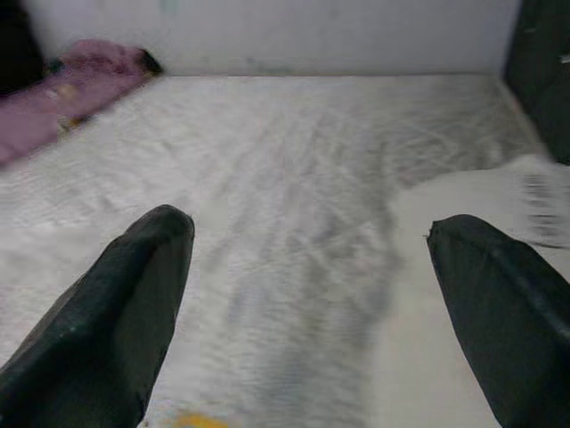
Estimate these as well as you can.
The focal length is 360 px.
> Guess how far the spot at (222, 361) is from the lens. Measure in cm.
45.7 cm
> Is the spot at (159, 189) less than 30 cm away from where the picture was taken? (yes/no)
no
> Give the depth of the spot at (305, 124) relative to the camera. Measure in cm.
98.6 cm
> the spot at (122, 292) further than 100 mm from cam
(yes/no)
no
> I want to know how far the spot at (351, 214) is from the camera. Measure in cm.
67.0 cm
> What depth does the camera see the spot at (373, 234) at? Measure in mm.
624 mm
